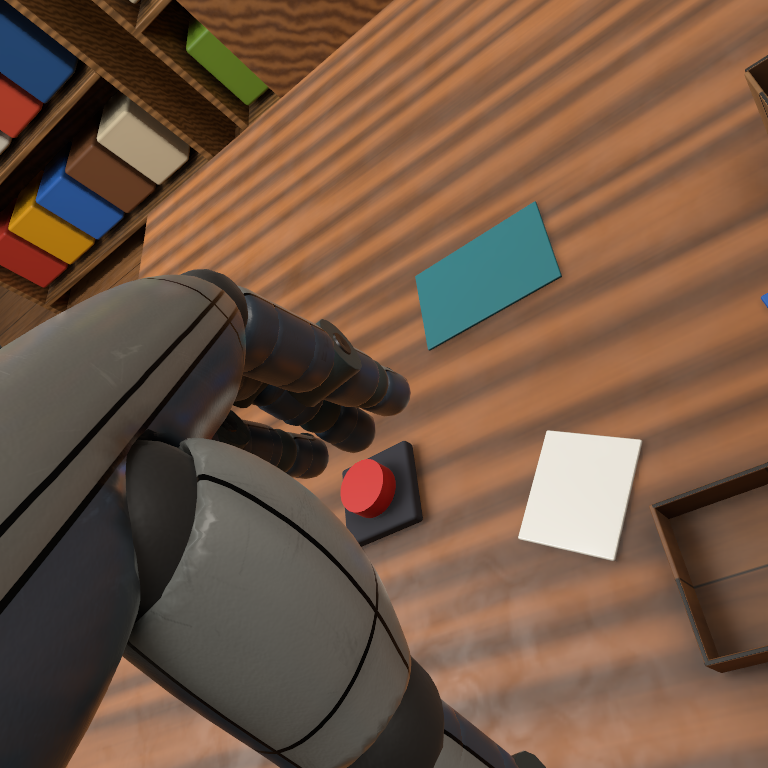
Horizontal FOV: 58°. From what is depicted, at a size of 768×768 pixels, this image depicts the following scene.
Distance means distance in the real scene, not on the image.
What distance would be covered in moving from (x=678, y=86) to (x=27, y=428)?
0.604m

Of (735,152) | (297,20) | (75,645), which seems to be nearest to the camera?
(75,645)

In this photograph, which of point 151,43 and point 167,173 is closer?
point 151,43

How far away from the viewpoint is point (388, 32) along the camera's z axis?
2.951 feet

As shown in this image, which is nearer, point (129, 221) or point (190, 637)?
point (190, 637)

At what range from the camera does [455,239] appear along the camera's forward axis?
64.9 centimetres

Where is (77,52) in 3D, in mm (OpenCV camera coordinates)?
(-1039, -1123, 2367)

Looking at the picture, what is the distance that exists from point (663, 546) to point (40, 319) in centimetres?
373.8

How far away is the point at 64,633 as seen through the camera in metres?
0.063

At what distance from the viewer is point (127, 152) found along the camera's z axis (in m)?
2.750

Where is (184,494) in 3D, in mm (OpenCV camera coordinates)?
(-23, 13, 81)

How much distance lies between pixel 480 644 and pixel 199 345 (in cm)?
41.3

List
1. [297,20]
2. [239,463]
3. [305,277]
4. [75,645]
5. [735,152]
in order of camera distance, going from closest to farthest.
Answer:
[75,645], [239,463], [735,152], [305,277], [297,20]

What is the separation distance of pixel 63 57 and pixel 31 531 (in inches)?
113.10

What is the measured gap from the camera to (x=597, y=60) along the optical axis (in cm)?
62.8

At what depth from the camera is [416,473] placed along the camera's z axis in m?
0.559

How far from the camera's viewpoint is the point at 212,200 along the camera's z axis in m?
1.029

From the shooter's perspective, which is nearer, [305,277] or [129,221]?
[305,277]

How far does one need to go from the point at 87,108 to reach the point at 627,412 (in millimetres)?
3058

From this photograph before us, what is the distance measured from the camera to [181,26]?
101.54 inches

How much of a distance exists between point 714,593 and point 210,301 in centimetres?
36.6

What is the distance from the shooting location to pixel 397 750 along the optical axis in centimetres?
9.3

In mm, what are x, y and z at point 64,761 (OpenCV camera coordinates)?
(-29, 35, 64)
